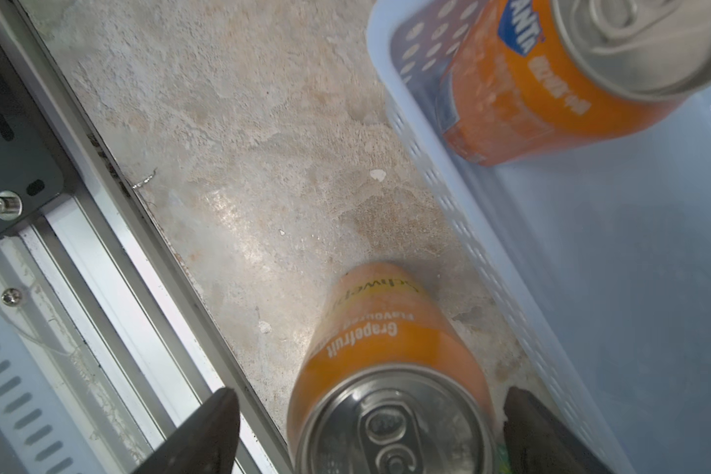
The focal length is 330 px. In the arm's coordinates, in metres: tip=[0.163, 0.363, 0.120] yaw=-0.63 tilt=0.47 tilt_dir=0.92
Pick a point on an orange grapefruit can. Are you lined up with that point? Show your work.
Orange grapefruit can: at (390, 413)
Going straight down, the gripper lands at: (372, 404)
Gap right in the image ~ 0.005 m
Gap up in the image ~ 0.001 m
Image right, in the arm's axes = (cos(yaw), sin(yaw)) = (cos(-0.63), sin(-0.63)) = (0.808, -0.589)
Image up, in the arm's axes = (-sin(yaw), cos(yaw)) = (0.589, 0.808)
Move = gap right * image right + gap up * image up = 0.005 * (0.808, -0.589) + 0.001 * (0.589, 0.808) = (0.005, -0.002) m
Goal = tip + move = (0.163, 0.363) + (0.005, -0.002) = (0.168, 0.361) m
Distance to move = sqrt(0.005**2 + (-0.002)**2) = 0.005 m
Lined up (within 0.02 m)? 0.005 < 0.02, so yes
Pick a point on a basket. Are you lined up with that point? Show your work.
Basket: at (662, 251)
Going straight down, the gripper lands at: (372, 404)
Gap right in the image ~ 0.175 m
Gap up in the image ~ 0.033 m
Image right, in the arm's axes = (cos(yaw), sin(yaw)) = (cos(-0.63), sin(-0.63)) = (0.808, -0.589)
Image up, in the arm's axes = (-sin(yaw), cos(yaw)) = (0.589, 0.808)
Move = gap right * image right + gap up * image up = 0.175 * (0.808, -0.589) + 0.033 * (0.589, 0.808) = (0.161, -0.076) m
Goal = tip + move = (0.163, 0.363) + (0.161, -0.076) = (0.324, 0.287) m
Distance to move = sqrt(0.161**2 + (-0.076)**2) = 0.178 m
Lined up (within 0.02 m)? 0.178 >= 0.02, so no
